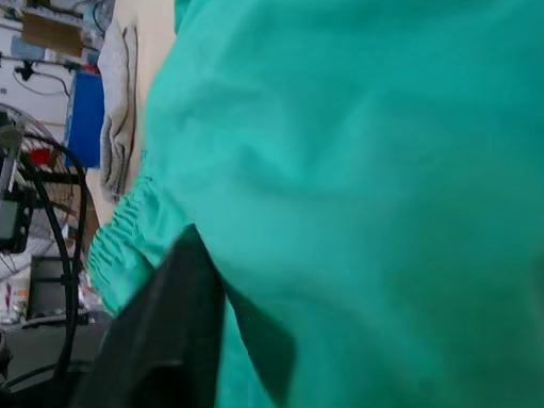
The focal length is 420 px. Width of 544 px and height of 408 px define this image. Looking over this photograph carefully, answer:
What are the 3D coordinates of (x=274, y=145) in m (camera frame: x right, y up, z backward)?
(0.000, 0.011, -0.077)

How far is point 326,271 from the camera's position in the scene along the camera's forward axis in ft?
0.215

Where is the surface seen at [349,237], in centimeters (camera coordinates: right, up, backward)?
(1.2, -0.5, -6.4)

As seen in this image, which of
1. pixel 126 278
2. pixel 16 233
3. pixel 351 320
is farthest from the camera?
pixel 16 233

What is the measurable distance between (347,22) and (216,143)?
36mm

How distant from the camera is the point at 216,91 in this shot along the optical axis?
0.292 feet

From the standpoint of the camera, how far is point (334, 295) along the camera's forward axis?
65 millimetres

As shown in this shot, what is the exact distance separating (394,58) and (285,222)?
32mm

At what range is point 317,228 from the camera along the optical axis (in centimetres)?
6.7

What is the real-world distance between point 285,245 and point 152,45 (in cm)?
37.1

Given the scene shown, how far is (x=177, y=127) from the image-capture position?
4.11 inches

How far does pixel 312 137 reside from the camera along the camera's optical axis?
7.1 cm

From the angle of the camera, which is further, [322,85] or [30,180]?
[30,180]

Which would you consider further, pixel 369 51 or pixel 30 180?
pixel 30 180

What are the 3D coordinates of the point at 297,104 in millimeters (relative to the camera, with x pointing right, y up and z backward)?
(5, 18, -74)

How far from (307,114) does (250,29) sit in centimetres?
2.5

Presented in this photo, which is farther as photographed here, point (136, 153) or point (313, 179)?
point (136, 153)

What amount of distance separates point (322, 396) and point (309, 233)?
2.6 cm

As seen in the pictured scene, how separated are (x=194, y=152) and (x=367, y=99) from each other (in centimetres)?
4.4

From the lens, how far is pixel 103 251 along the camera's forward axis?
0.484 feet

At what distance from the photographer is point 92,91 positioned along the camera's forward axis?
48.1 cm

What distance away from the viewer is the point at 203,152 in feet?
0.302

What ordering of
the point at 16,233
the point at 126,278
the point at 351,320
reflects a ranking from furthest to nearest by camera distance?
the point at 16,233 > the point at 126,278 > the point at 351,320
